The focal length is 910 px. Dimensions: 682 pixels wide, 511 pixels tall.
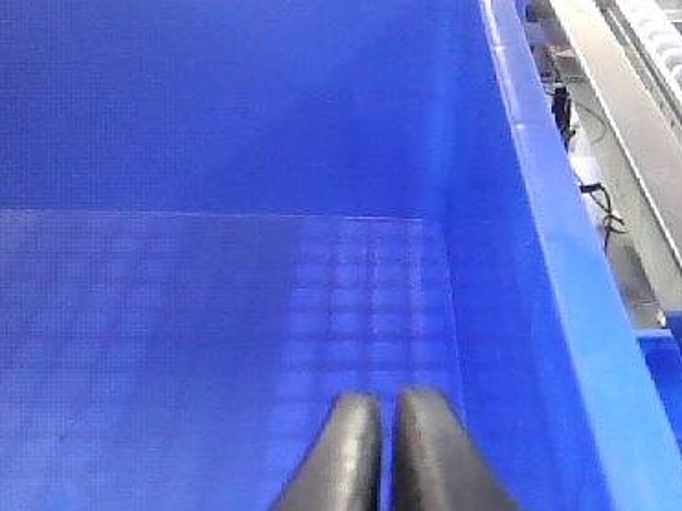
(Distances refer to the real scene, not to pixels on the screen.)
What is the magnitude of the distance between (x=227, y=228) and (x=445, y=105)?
0.144 m

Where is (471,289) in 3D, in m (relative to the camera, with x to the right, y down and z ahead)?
(0.056, 0.015, 0.385)

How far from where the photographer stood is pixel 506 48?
355 mm

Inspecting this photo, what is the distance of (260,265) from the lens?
496 millimetres

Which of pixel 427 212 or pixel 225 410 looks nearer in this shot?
pixel 225 410

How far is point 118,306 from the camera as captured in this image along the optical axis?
469mm

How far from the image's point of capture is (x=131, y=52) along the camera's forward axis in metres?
0.483

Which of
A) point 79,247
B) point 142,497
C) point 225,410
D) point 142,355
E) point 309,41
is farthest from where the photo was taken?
point 79,247

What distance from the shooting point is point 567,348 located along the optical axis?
20.1cm

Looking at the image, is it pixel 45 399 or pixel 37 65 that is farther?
pixel 37 65

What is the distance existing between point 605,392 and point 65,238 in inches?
15.59

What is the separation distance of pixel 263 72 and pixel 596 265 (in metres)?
0.298

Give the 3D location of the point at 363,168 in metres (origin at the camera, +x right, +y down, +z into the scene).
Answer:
(0.013, -0.050, 0.515)

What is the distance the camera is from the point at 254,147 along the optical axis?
512 millimetres

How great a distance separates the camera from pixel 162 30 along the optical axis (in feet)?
1.560

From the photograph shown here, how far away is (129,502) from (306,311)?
0.451 ft

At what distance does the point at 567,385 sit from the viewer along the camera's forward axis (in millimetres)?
200

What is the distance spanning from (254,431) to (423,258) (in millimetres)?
151

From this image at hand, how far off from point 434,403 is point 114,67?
418 mm

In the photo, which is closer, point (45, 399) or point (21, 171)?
point (45, 399)

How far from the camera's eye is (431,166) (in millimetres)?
510

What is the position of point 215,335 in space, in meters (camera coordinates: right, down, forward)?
(-0.061, 0.039, 0.450)

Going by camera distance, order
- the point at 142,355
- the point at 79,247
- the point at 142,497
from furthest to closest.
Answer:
the point at 79,247 → the point at 142,355 → the point at 142,497
